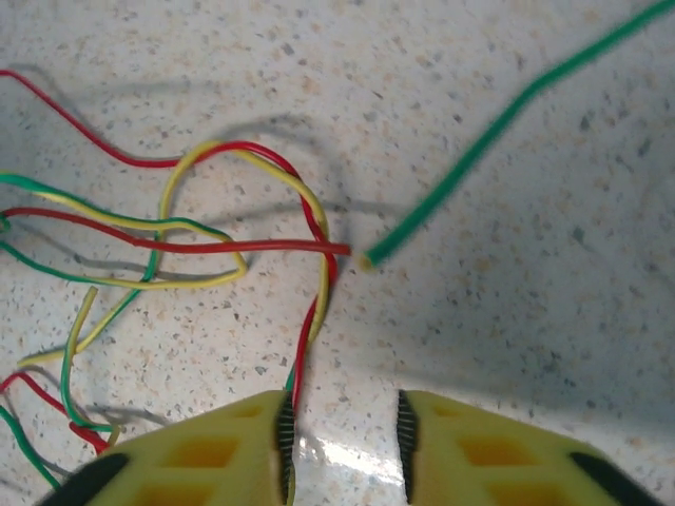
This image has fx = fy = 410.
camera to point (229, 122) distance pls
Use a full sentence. The estimated depth of point (229, 122) from the camera is 15.1 centimeters.
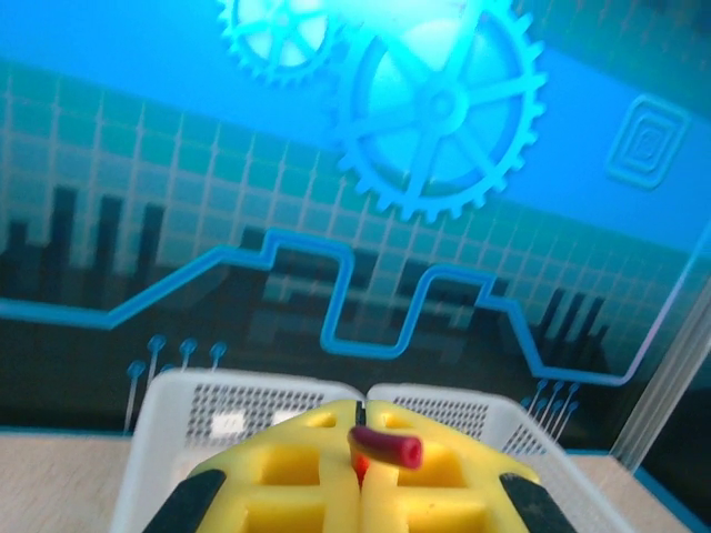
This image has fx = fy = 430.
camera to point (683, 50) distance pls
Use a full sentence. The estimated depth of point (683, 50) from the camera is 58.1 centimeters.
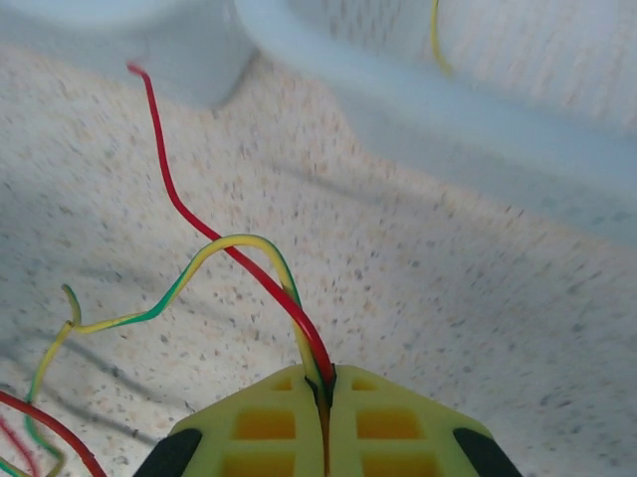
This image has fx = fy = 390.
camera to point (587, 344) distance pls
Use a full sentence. The estimated depth of point (587, 344) from the camera is 17.4 centimeters.
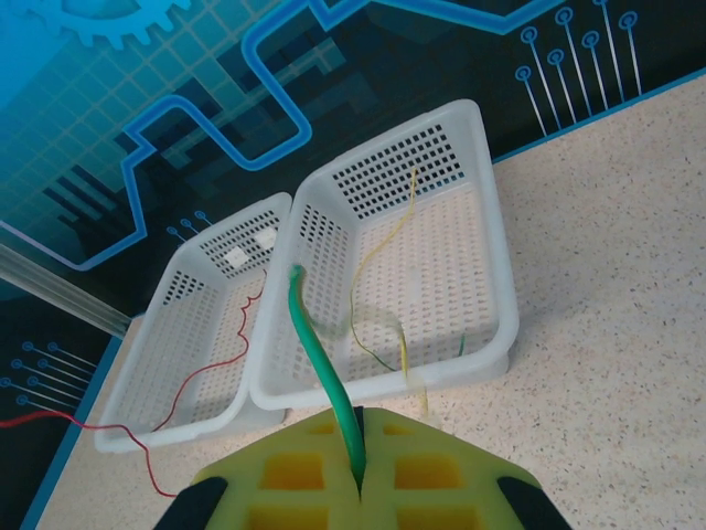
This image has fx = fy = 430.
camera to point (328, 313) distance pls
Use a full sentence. The estimated depth of point (328, 313) from the camera is 53.3 centimeters.
